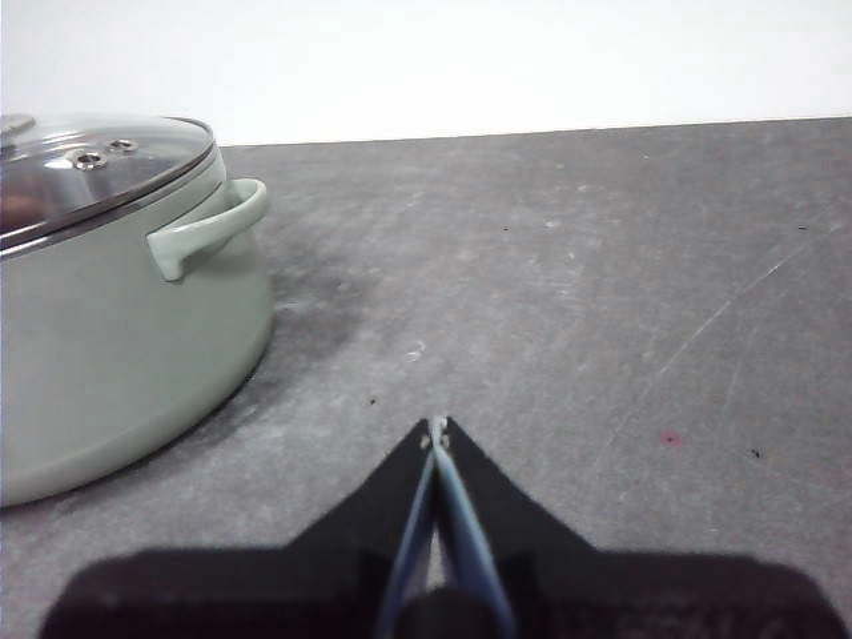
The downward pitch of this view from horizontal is 32°.
